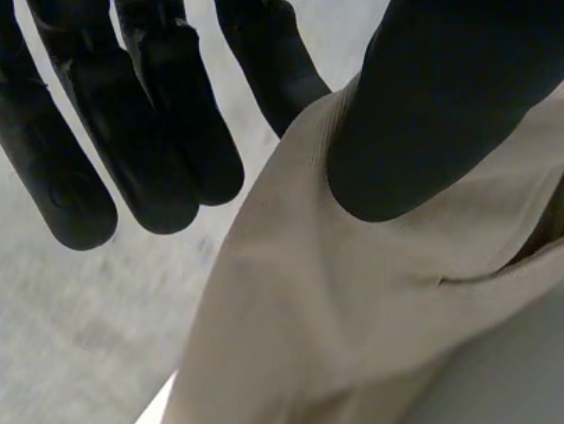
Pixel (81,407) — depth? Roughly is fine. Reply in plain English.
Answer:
Looks like 596 millimetres.
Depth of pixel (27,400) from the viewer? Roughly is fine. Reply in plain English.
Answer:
About 565 millimetres.
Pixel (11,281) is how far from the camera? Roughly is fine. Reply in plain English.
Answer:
About 582 millimetres.
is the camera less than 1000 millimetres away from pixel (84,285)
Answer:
yes
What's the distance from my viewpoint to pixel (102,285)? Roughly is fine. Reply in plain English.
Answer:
Roughly 638 millimetres.
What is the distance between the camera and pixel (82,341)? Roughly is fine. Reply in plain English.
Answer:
Approximately 612 millimetres.
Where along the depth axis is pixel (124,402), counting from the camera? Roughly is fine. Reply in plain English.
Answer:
It's about 625 millimetres away.
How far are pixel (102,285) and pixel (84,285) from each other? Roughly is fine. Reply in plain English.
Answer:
They're about 22 millimetres apart.
